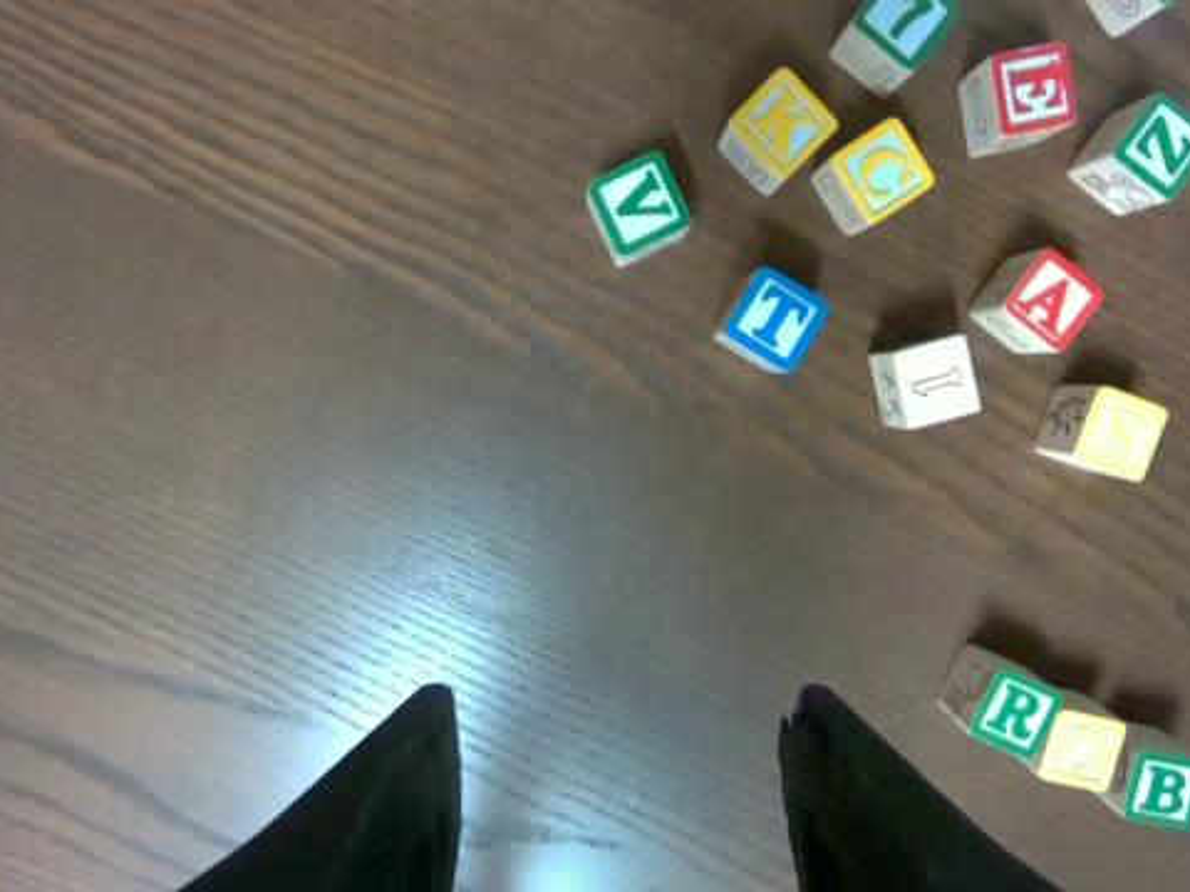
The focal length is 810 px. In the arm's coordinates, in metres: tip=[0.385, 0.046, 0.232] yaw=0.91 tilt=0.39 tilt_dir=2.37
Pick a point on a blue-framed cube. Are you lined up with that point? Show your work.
Blue-framed cube: pixel (772, 323)
Spot straight below the gripper: (585, 490)
Gap right in the picture ≈ 0.068 m
Gap up in the picture ≈ 0.067 m
Picture right, in the arm's axes = (cos(yaw), sin(yaw)) = (cos(0.91), sin(0.91)) = (0.614, 0.790)
Picture up, in the arm's axes = (-sin(yaw), cos(yaw)) = (-0.790, 0.614)
Move = gap right × picture right + gap up × picture up = 0.068 × (0.614, 0.790) + 0.067 × (-0.790, 0.614) = (-0.011, 0.095) m
New position = tip + move = (0.385, 0.046) + (-0.011, 0.095) = (0.374, 0.141) m
Length of the move = √((-0.011)² + 0.095²) = 0.096 m
Lined up (within 0.02 m)? 0.096 ≥ 0.02, so no
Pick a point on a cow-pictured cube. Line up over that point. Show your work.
Cow-pictured cube: pixel (1037, 306)
Spot straight below the gripper: (585, 490)
Gap right in the picture ≈ 0.169 m
Gap up in the picture ≈ 0.076 m
Picture right, in the arm's axes = (cos(yaw), sin(yaw)) = (cos(0.91), sin(0.91)) = (0.614, 0.790)
Picture up, in the arm's axes = (-sin(yaw), cos(yaw)) = (-0.790, 0.614)
Move = gap right × picture right + gap up × picture up = 0.169 × (0.614, 0.790) + 0.076 × (-0.790, 0.614) = (0.044, 0.180) m
New position = tip + move = (0.385, 0.046) + (0.044, 0.180) = (0.429, 0.226) m
Length of the move = √(0.044² + 0.180²) = 0.185 m
Lined up to begin with (within 0.02 m)? 0.185 ≥ 0.02, so no
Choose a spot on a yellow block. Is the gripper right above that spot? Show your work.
Yellow block: pixel (784, 122)
Spot straight below the gripper: (585, 490)
Gap right in the picture ≈ 0.071 m
Gap up in the picture ≈ 0.140 m
Picture right, in the arm's axes = (cos(yaw), sin(yaw)) = (cos(0.91), sin(0.91)) = (0.614, 0.790)
Picture up, in the arm's axes = (-sin(yaw), cos(yaw)) = (-0.790, 0.614)
Move = gap right × picture right + gap up × picture up = 0.071 × (0.614, 0.790) + 0.140 × (-0.790, 0.614) = (-0.067, 0.142) m
New position = tip + move = (0.385, 0.046) + (-0.067, 0.142) = (0.318, 0.188) m
Length of the move = √((-0.067)² + 0.142²) = 0.157 m
Lined up (within 0.02 m)? 0.157 ≥ 0.02, so no
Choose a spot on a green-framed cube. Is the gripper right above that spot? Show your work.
Green-framed cube: pixel (640, 211)
Spot straight below the gripper: (585, 490)
Gap right in the picture ≈ 0.019 m
Gap up in the picture ≈ 0.107 m
Picture right, in the arm's axes = (cos(yaw), sin(yaw)) = (cos(0.91), sin(0.91)) = (0.614, 0.790)
Picture up, in the arm's axes = (-sin(yaw), cos(yaw)) = (-0.790, 0.614)
Move = gap right × picture right + gap up × picture up = 0.019 × (0.614, 0.790) + 0.107 × (-0.790, 0.614) = (-0.073, 0.081) m
New position = tip + move = (0.385, 0.046) + (-0.073, 0.081) = (0.312, 0.127) m
Length of the move = √((-0.073)² + 0.081²) = 0.109 m
Lined up (within 0.02 m)? 0.109 ≥ 0.02, so no
